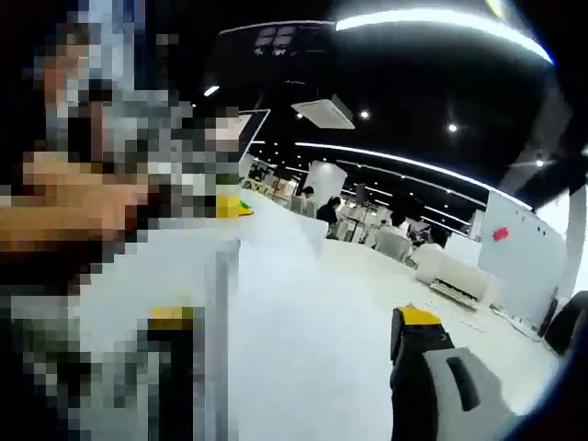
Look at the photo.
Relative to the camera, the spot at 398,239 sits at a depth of 222.0 centimetres.
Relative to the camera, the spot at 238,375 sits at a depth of 10.0 centimetres.
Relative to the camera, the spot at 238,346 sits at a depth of 12.9 centimetres.
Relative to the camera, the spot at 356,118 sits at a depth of 338.2 centimetres.
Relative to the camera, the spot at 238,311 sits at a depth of 17.6 centimetres.
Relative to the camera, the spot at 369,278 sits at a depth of 47.1 centimetres.
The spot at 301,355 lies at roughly 14.4 centimetres from the camera.
